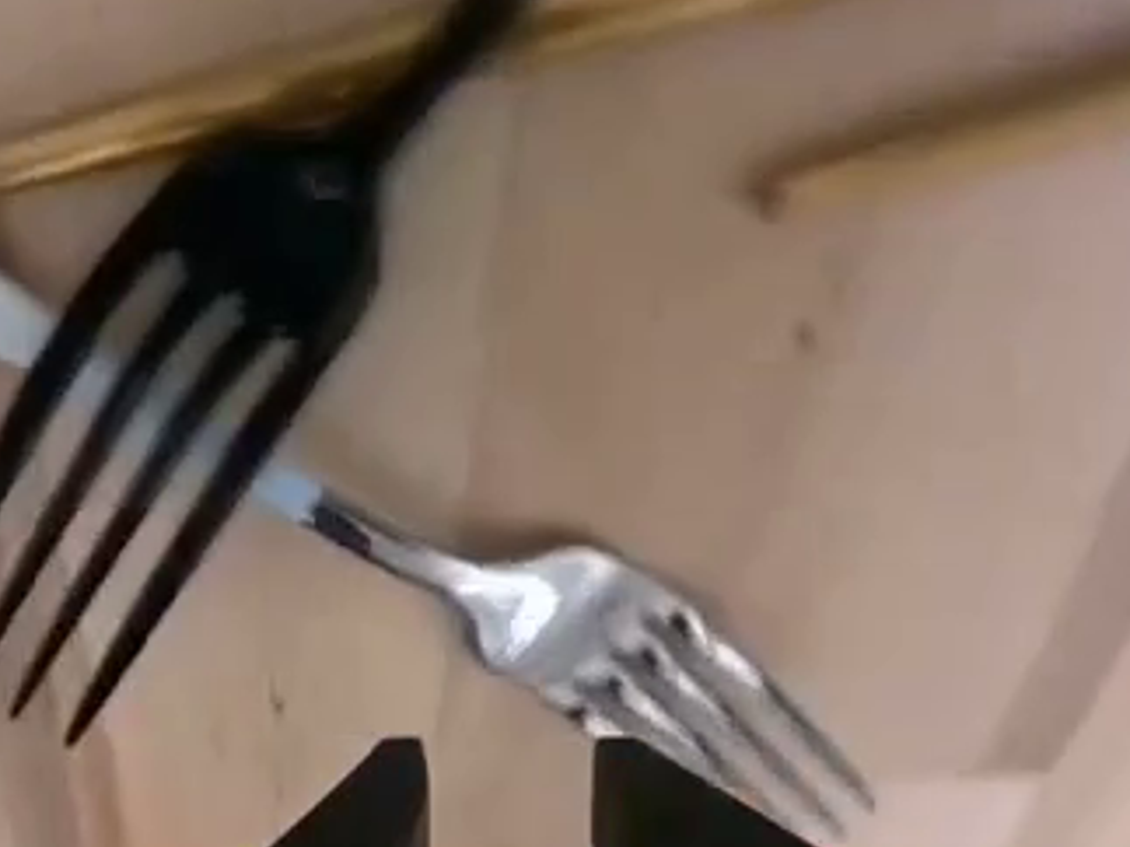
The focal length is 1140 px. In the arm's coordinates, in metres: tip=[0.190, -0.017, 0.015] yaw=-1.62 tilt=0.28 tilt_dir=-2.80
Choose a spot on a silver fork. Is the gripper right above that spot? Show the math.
Silver fork: at (655, 663)
Where the gripper would land: (488, 612)
Gap right in the picture ≈ 0.022 m
Gap up in the picture ≈ -0.011 m
Picture right, in the arm's axes = (cos(yaw), sin(yaw)) = (cos(-1.62), sin(-1.62)) = (-0.049, -0.999)
Picture up, in the arm's axes = (-sin(yaw), cos(yaw)) = (0.999, -0.049)
Move = gap right · picture right + gap up · picture up = 0.022 · (-0.049, -0.999) + (-0.011) · (0.999, -0.049) = (-0.012, -0.021) m
New position = tip + move = (0.190, -0.017) + (-0.012, -0.021) = (0.178, -0.038) m
Distance to move = √((-0.012)² + (-0.021)²) = 0.024 m
Lined up (within 0.02 m)? 0.024 ≥ 0.02, so no
